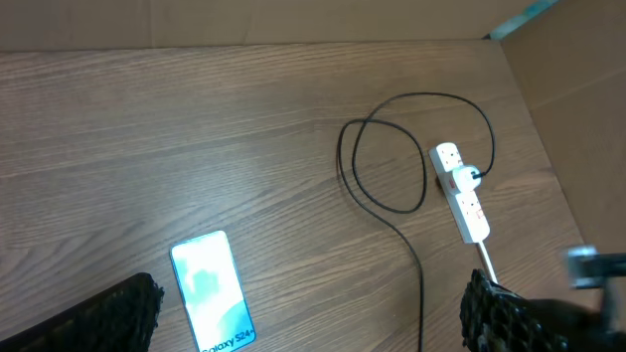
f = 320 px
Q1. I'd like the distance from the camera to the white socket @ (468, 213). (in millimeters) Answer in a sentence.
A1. By my estimate, the white socket @ (468, 213) is 646 mm from the camera.

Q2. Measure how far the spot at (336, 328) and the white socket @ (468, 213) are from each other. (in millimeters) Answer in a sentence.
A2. Taking depth into account, the spot at (336, 328) and the white socket @ (468, 213) are 353 mm apart.

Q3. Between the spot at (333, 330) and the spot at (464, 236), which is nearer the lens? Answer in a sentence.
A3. In the depth comparison of the spot at (464, 236) and the spot at (333, 330), the closer one is the spot at (333, 330).

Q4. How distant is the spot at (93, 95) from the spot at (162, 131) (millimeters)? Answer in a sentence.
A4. The distance from the spot at (162, 131) to the spot at (93, 95) is 100 mm.

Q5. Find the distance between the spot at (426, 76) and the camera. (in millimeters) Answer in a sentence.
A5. The spot at (426, 76) sits 745 mm from the camera.

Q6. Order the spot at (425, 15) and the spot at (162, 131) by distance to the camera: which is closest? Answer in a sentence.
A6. The nearer to the camera, of the spot at (425, 15) and the spot at (162, 131), is the spot at (162, 131).

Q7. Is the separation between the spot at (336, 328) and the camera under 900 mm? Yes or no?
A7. yes

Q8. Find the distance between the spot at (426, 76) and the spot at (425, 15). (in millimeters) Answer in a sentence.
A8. In the real scene, the spot at (426, 76) and the spot at (425, 15) are separated by 132 mm, point to point.

